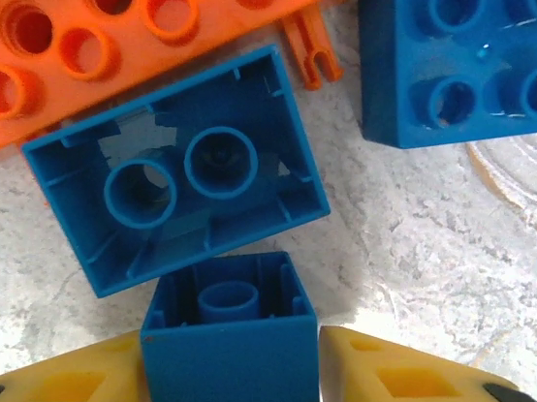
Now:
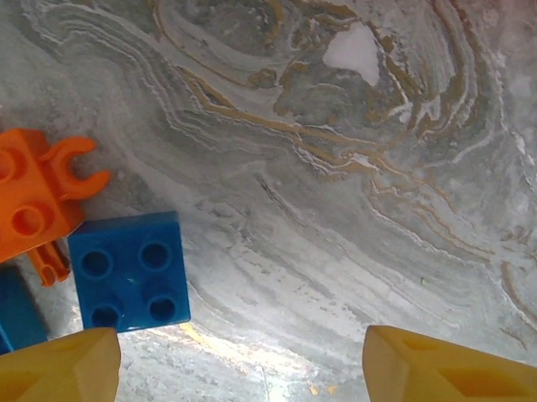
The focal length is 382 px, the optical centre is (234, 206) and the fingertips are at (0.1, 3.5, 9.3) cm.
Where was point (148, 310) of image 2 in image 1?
[524, 96]
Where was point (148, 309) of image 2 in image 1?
[525, 94]
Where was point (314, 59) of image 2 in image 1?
out of view
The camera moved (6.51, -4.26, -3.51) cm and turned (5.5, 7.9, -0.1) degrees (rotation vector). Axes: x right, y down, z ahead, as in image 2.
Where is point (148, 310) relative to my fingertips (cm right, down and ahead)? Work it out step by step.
Same point in image 1: (524, 96)
Lens distortion: small
Corrected for the turn = (524, 96) rotated by (-5.5, -7.9, 0.1) degrees = (444, 143)
Disparity in x = 444 - 148 = 296 px
Pixels from centre = 444 - 234 = 210 px
Depth = (focal length · move right - pixels from centre · move ahead) / disparity = (382 · 6.51 - 210 · (-3.51)) / 296 = (2486.82 - (-737.1)) / 296 = 3223.92 / 296 = 10.9 cm
Right of the camera = (x - centre x) · depth / focal length = (148 - 234) · 10.9 / 382 = -2.5 cm
Down from the camera = (y - centre y) · depth / focal length = (310 - 206) · 10.9 / 382 = 3.0 cm
From the fingertips = (right, down, depth) - fingertips = (-2.5, 3.0, 10.9) - (0.1, 3.5, 9.3) = (-2.6, -0.5, 1.6) cm
Between the fingers? no
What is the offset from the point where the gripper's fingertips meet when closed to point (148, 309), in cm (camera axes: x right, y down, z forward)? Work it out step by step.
Same point in image 1: (525, 94)
Lens distortion: small
Corrected for the turn = (525, 94) rotated by (-5.5, -7.9, 0.1) degrees = (444, 141)
Disparity in x = 444 - 148 = 296 px
Pixels from centre = 444 - 234 = 210 px
Depth = (focal length · move right - pixels from centre · move ahead) / disparity = (382 · 6.51 - 210 · (-3.51)) / 296 = (2486.82 - (-737.1)) / 296 = 3223.92 / 296 = 10.9 cm
Right of the camera = (x - centre x) · depth / focal length = (148 - 234) · 10.9 / 382 = -2.5 cm
Down from the camera = (y - centre y) · depth / focal length = (309 - 206) · 10.9 / 382 = 2.9 cm
From the fingertips = (right, down, depth) - fingertips = (-2.5, 2.9, 10.9) - (0.1, 3.5, 9.3) = (-2.6, -0.6, 1.6) cm
Between the fingers? no
